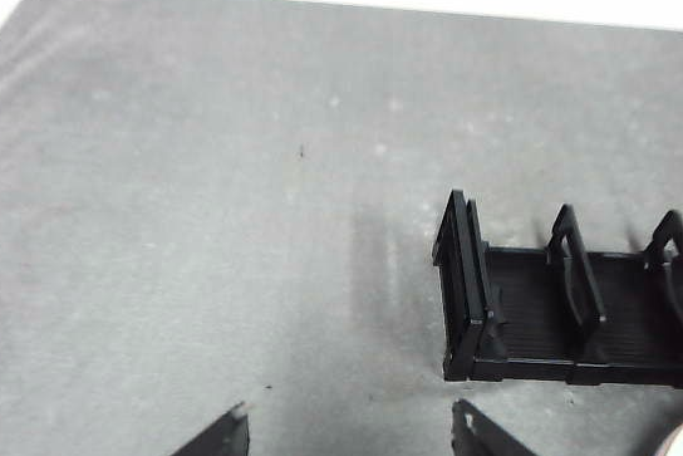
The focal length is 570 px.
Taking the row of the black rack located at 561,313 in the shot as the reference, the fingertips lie below it.
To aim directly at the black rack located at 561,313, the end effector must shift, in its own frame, down.
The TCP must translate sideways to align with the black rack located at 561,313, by 162 mm right.
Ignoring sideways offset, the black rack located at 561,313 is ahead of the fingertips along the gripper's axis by 305 mm.
